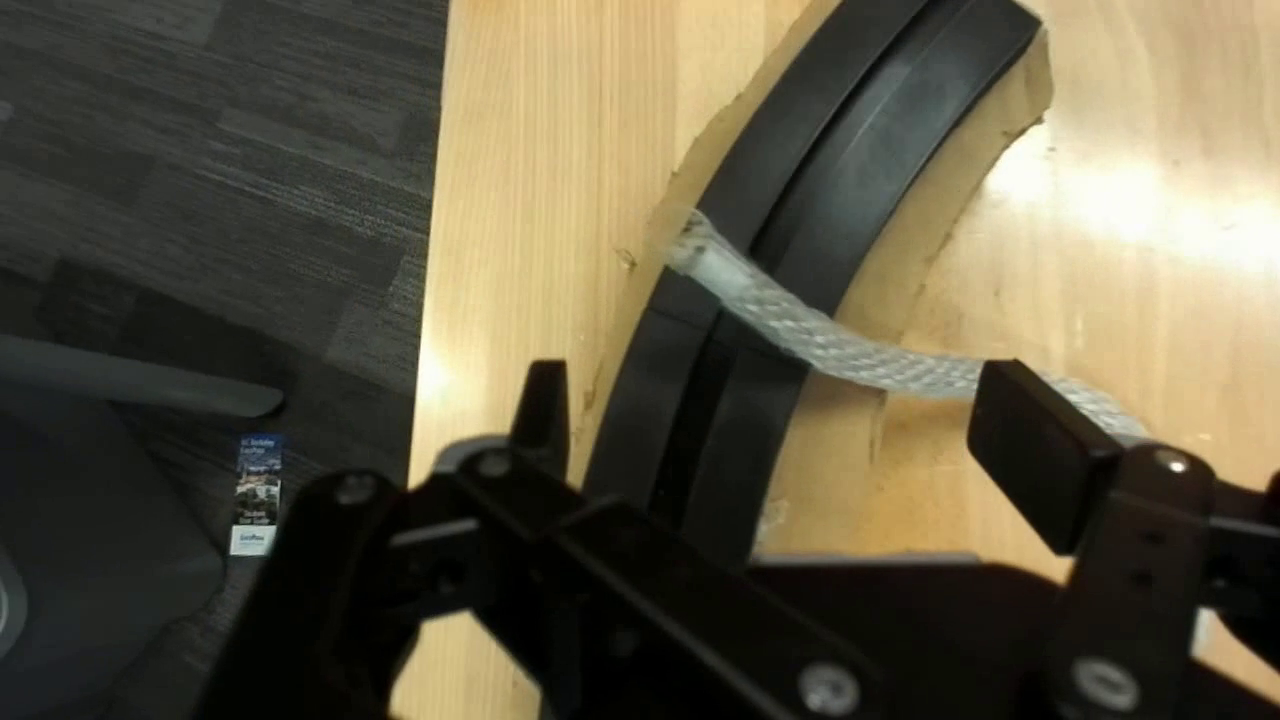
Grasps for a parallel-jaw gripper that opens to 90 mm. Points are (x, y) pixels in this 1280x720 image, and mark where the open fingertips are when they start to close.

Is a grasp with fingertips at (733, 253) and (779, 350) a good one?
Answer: No

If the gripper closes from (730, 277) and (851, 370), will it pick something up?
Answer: No

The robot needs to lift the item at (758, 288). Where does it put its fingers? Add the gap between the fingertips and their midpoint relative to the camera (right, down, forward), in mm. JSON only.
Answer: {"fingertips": [[725, 346], [786, 258]], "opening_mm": 38, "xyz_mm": [39, -18, 258]}

